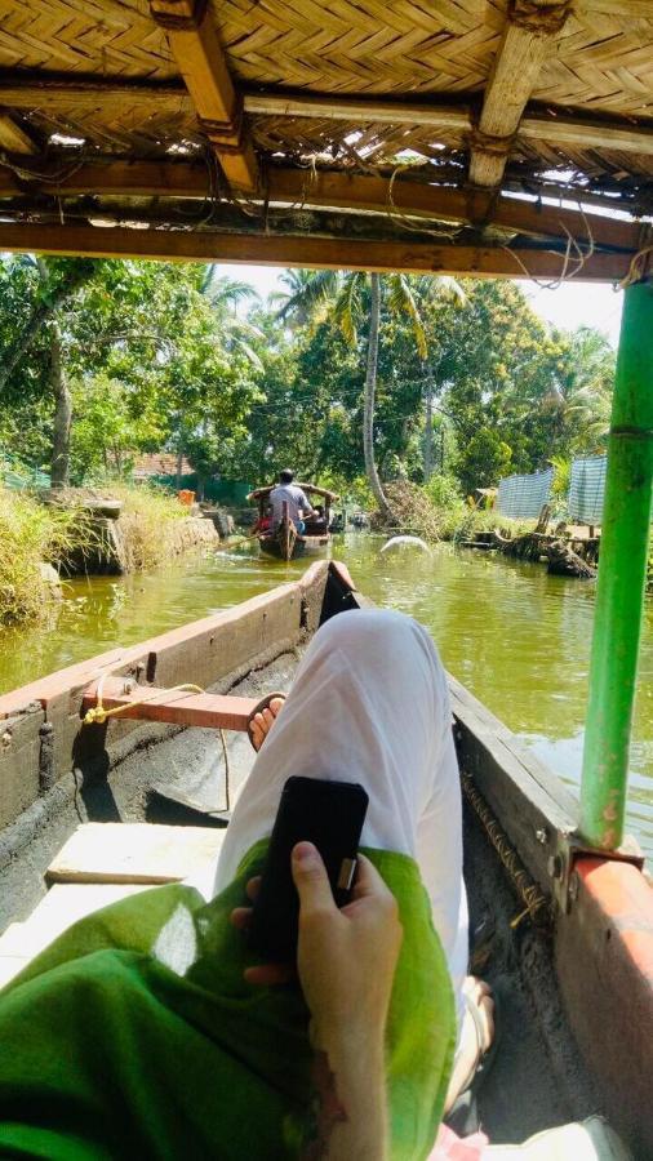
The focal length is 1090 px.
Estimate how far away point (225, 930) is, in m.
0.881
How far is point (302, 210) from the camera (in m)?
1.535
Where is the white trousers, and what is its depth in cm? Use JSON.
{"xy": [374, 748], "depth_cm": 100.7}
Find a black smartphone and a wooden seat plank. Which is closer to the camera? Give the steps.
Black smartphone: at (331, 839), depth ≈ 86.4 cm
Wooden seat plank: at (134, 853), depth ≈ 178.7 cm
Depths: 86.4 < 178.7
Answer: black smartphone
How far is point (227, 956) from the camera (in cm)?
87.0
